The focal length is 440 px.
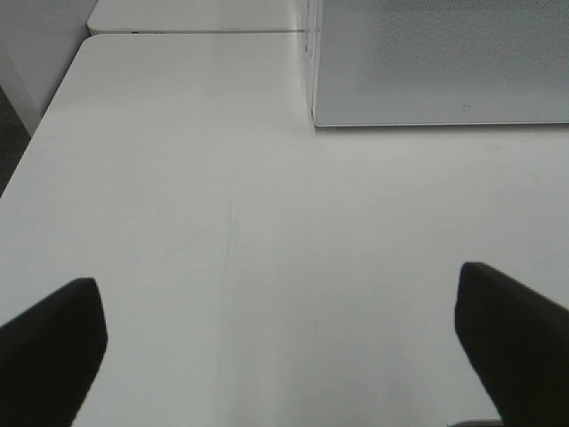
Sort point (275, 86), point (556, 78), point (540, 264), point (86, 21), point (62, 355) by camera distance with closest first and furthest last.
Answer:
1. point (62, 355)
2. point (540, 264)
3. point (556, 78)
4. point (275, 86)
5. point (86, 21)

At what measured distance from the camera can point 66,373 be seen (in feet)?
0.33

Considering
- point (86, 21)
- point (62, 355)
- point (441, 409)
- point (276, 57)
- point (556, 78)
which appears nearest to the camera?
point (62, 355)

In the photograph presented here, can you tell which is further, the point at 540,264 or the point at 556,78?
the point at 556,78

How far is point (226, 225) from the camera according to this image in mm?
452

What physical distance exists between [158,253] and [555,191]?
42.1cm

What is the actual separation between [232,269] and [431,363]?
190 millimetres

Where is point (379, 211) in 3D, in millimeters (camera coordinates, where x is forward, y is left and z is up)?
(464, -102, -18)

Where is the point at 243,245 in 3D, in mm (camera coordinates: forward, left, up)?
(436, 39, -52)

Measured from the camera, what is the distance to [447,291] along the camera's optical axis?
401 millimetres

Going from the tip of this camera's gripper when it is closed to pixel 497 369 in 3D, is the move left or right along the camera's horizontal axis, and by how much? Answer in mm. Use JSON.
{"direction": "right", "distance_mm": 50}

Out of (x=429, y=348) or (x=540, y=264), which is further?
(x=540, y=264)

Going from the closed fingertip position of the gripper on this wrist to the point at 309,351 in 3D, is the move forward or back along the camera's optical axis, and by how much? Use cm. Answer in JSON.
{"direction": "forward", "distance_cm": 24.4}

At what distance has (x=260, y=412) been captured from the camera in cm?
33.4

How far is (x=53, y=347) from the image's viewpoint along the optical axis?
0.317ft

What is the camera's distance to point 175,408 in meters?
0.34

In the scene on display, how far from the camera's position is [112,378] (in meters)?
0.35

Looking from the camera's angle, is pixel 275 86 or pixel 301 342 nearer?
pixel 301 342

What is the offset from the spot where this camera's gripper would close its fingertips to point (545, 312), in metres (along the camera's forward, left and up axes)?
(-0.030, -0.054, 0.008)

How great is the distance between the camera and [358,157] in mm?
515

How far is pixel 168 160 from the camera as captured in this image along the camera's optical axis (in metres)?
0.52

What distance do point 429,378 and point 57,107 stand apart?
544 mm

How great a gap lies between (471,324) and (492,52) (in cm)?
43.3

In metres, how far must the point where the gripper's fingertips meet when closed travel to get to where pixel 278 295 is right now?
0.28

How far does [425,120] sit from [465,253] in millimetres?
181

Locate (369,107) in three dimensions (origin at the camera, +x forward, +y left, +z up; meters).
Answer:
(0.515, -0.101, 0.102)

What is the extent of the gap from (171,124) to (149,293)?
24.1cm
